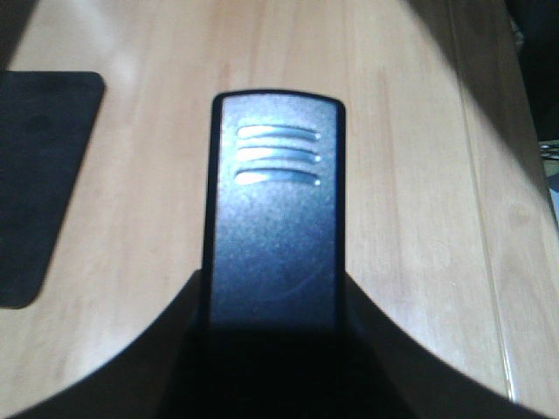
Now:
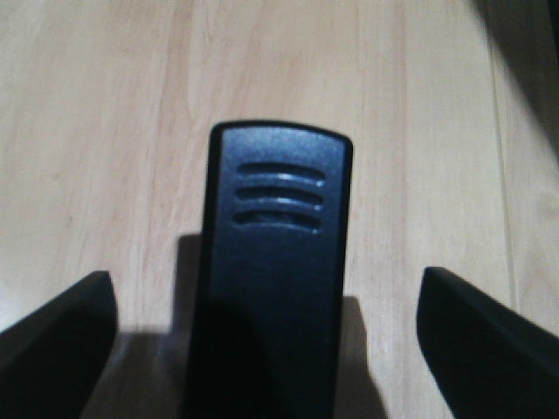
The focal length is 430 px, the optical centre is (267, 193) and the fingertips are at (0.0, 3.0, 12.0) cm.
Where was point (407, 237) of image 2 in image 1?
[402, 257]
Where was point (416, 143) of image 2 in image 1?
[403, 183]
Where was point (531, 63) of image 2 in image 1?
[497, 96]
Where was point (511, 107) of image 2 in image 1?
[482, 139]
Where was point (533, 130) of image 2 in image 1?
[502, 153]
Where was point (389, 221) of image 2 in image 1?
[387, 247]
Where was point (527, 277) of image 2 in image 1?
[504, 274]
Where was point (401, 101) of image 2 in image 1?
[389, 152]
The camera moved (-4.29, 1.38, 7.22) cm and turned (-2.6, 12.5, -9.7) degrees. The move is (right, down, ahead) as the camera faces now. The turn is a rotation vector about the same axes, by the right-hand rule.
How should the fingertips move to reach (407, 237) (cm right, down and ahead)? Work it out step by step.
Same point in image 1: (402, 257)
Lens distortion: small
With the camera's turn undone = (402, 257) rotated by (2.6, -12.5, 9.7) degrees = (294, 248)
Disparity in x = 294 - 407 = -113 px
Pixels from centre = 294 - 267 = 27 px
Depth = (focal length * move right - pixels from centre * move ahead) / disparity = (430 * (-4.29) - 27 * 7.22) / (-113) = (-1844.7 - 194.94) / (-113) = -2039.64 / (-113) = 18.0 cm
Right of the camera = (x - centre x) * depth / focal length = (407 - 267) * 18.0 / 430 = 5.9 cm
Down from the camera = (y - centre y) * depth / focal length = (237 - 193) * 18.0 / 430 = 1.8 cm
From the fingertips = (right, down, depth) - fingertips = (5.9, 1.8, 18.0) - (0.0, 3.0, 12.0) = (5.9, -1.2, 6.0) cm
If I closed now, would that point be between the fingertips? no
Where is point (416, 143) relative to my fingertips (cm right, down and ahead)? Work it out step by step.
Same point in image 1: (403, 183)
Lens distortion: small
With the camera's turn undone = (403, 183) rotated by (2.6, -12.5, 9.7) degrees = (307, 179)
Disparity in x = 307 - 416 = -109 px
Pixels from centre = 307 - 267 = 40 px
Depth = (focal length * move right - pixels from centre * move ahead) / disparity = (430 * (-4.29) - 40 * 7.22) / (-109) = (-1844.7 - 288.8) / (-109) = -2133.5 / (-109) = 19.6 cm
Right of the camera = (x - centre x) * depth / focal length = (416 - 267) * 19.6 / 430 = 6.8 cm
Down from the camera = (y - centre y) * depth / focal length = (143 - 193) * 19.6 / 430 = -2.3 cm
From the fingertips = (right, down, depth) - fingertips = (6.8, -2.3, 19.6) - (0.0, 3.0, 12.0) = (6.8, -5.3, 7.6) cm
If I closed now, would that point be between the fingertips? no
